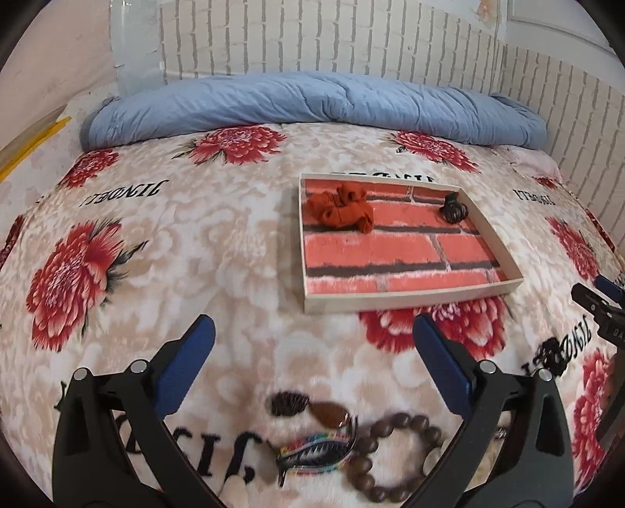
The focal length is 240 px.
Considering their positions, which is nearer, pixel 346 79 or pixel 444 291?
pixel 444 291

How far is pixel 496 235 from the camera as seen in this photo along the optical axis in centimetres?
32.1

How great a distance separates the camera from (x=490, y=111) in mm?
650

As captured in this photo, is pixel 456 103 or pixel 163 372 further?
pixel 456 103

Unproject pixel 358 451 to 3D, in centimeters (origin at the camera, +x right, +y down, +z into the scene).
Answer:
(3.8, 16.7, 14.4)

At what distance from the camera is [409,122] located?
68.2 centimetres

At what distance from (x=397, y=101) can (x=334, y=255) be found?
2.214 feet

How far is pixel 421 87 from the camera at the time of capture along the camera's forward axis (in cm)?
73.8

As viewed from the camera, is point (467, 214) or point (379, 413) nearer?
point (379, 413)

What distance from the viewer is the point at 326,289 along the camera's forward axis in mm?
271

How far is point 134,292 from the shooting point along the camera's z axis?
244mm

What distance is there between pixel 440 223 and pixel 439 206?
57 mm

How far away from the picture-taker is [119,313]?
0.719 ft

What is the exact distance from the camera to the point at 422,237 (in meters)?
0.346

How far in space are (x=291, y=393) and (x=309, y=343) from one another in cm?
5.7

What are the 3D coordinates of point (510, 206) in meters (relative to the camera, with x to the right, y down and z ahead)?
(0.495, -0.107, 0.446)

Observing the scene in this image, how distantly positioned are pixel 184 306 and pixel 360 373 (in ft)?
0.664

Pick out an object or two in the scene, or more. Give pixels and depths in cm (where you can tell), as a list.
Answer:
- bead bracelet [395,457]
- shallow tray [410,303]: 25.0 cm
- rust scrunchie [338,208]: 32.6 cm
